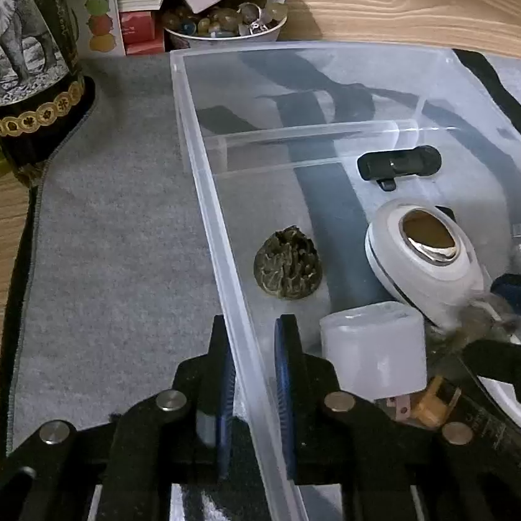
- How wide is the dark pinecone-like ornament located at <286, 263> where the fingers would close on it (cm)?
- 3.1 cm
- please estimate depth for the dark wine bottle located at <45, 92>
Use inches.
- 7.1 in
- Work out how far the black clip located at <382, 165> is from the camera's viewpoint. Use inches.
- 8.1 in
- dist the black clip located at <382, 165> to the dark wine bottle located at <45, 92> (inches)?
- 7.7 in
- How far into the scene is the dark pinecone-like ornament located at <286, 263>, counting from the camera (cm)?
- 16.7 cm
